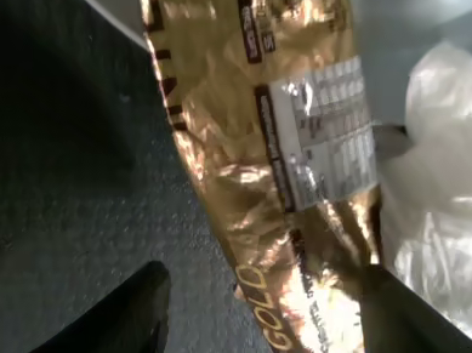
Compute the distance from the fingertips to the gold-brown wrapper @ x=248, y=13. (in centimeters)
~6.2cm
